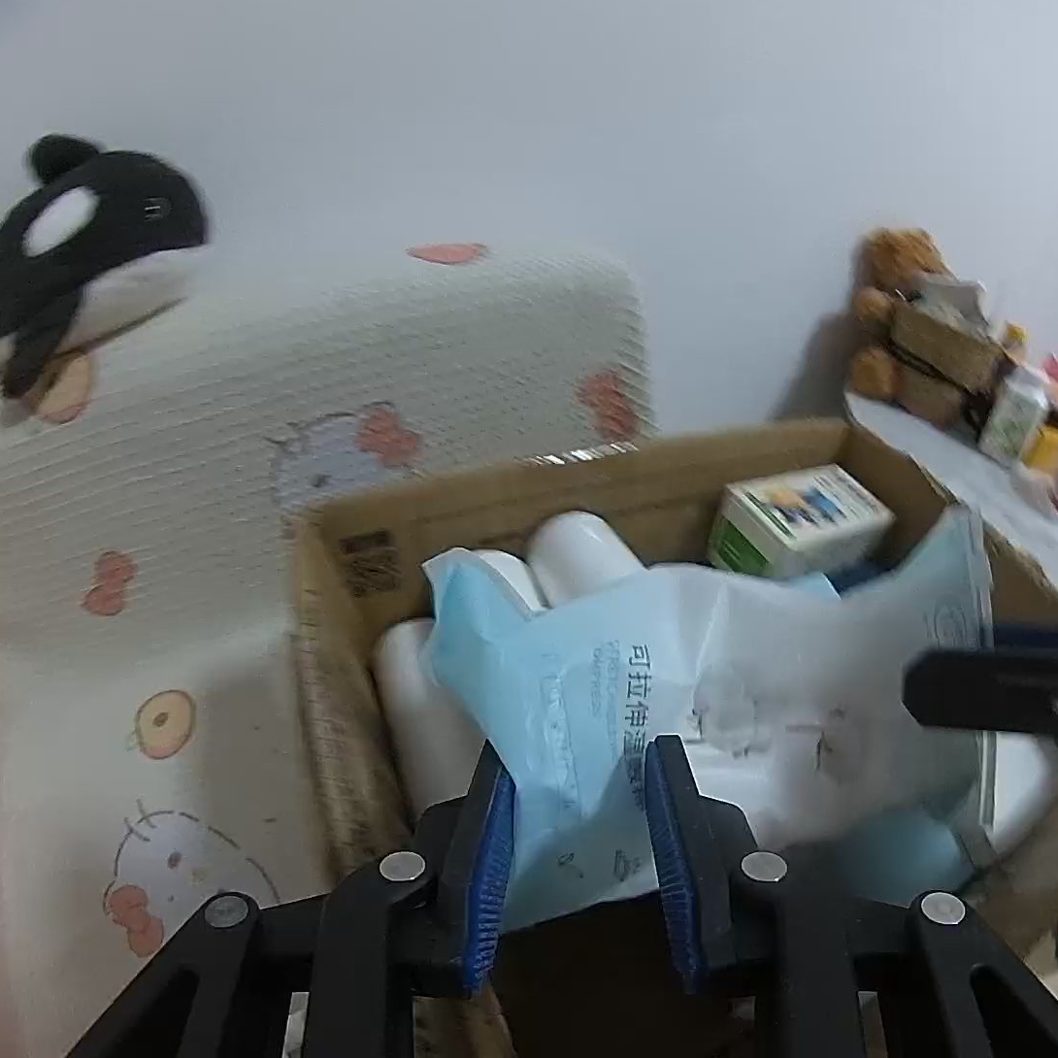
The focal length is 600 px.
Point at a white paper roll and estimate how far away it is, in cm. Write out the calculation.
Pixel: (573, 553)
Edges: (532, 572), (617, 536)
Size in the image = √((617 − 532)² + (572 − 536)²) = 92 px
True size ≈ 3.9 cm
Depth = focal length × true size / size in the image = 600 × 3.9 / 92 = 25.4 cm
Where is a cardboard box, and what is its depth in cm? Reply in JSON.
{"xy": [573, 1052], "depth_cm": 22.4}
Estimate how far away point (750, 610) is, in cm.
13.4
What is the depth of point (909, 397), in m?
0.63
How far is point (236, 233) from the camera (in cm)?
31.9
